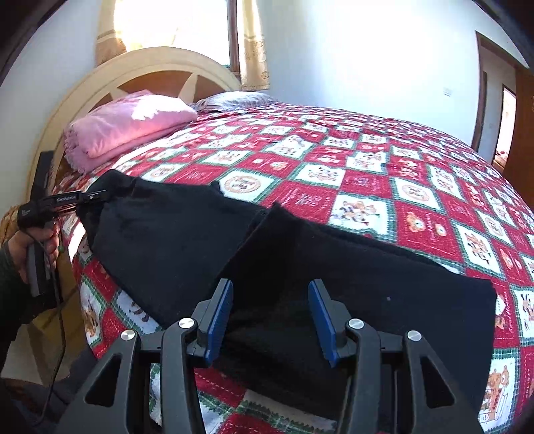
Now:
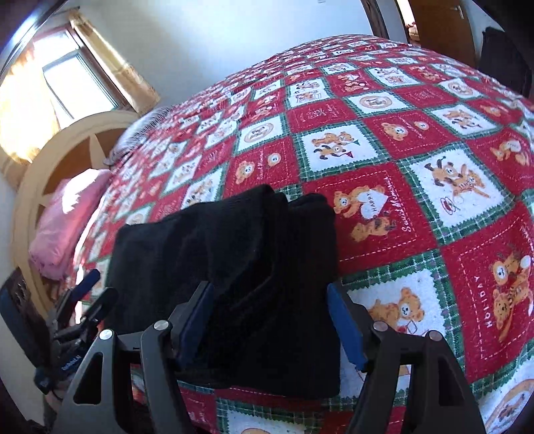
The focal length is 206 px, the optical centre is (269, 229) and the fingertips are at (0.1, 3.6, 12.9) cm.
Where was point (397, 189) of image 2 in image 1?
[509, 302]
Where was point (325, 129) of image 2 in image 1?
[470, 229]
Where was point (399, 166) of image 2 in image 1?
[510, 287]
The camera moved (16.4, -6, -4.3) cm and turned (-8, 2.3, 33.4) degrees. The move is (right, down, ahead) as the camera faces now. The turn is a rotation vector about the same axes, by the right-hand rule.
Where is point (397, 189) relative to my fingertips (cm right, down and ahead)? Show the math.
Same point in image 1: (509, 302)
Lens distortion: too large to triangulate
Estimated depth ≈ 14.6 cm
Right of the camera ≈ 10.8 cm
Down from the camera ≈ -3.4 cm
From the fingertips = (right, down, depth) − fingertips = (10.8, -3.4, 14.6) − (0.1, 3.6, 12.9) = (10.7, -7.0, 1.7) cm
Is that point where the fingertips would close? no
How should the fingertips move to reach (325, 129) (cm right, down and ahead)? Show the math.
Same point in image 1: (470, 229)
Lens distortion: too large to triangulate
Estimated depth ≈ 23.3 cm
Right of the camera ≈ 7.2 cm
Down from the camera ≈ -12.8 cm
From the fingertips = (right, down, depth) − fingertips = (7.2, -12.8, 23.3) − (0.1, 3.6, 12.9) = (7.1, -16.4, 10.4) cm
Is that point where the fingertips would close? no
